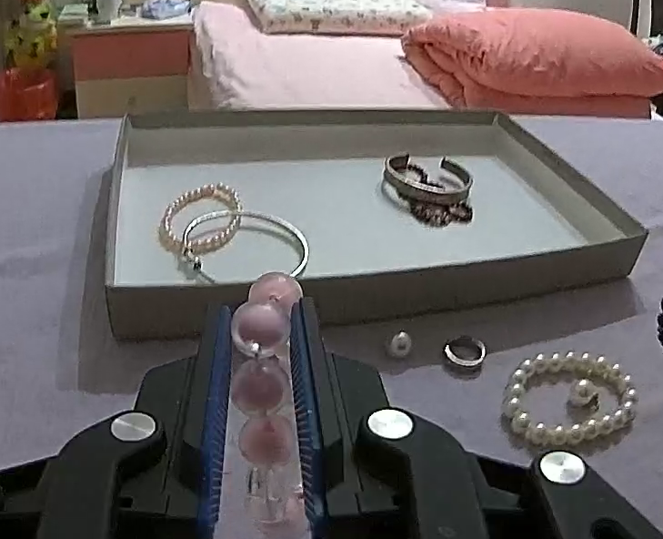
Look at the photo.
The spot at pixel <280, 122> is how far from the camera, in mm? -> 418
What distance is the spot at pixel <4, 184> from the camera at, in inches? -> 13.4
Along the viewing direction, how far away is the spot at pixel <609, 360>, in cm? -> 27.8
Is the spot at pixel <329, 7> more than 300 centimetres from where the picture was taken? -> no
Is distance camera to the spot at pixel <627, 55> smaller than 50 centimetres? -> no
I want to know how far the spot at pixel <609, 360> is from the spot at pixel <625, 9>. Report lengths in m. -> 3.207
